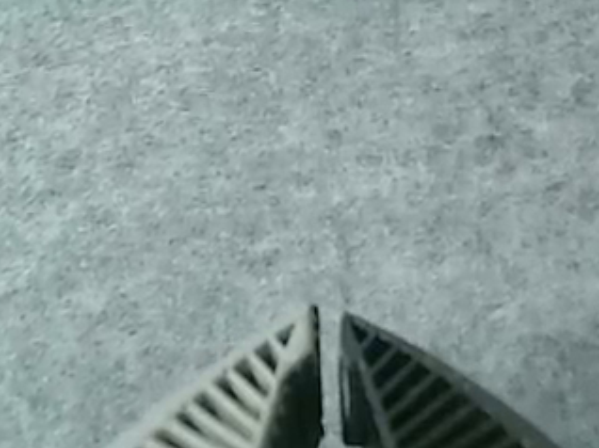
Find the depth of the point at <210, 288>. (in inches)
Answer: The depth is 8.1 inches.
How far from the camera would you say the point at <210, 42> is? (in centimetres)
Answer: I'd say 24.8 centimetres.
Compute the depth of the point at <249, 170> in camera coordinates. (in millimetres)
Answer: About 221 millimetres.
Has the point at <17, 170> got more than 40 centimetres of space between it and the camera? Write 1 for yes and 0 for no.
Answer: 0
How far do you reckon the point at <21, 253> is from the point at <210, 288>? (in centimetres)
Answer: roughly 5.4 centimetres
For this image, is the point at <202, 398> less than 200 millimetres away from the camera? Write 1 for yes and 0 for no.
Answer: 1
